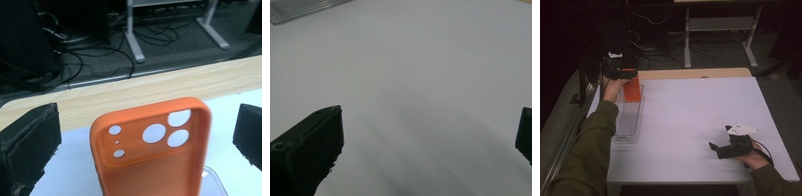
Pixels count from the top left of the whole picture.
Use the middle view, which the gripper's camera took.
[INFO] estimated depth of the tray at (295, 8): 0.317 m
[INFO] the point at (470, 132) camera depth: 0.148 m
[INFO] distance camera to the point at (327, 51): 0.236 m
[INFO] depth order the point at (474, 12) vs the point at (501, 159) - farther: the point at (474, 12)
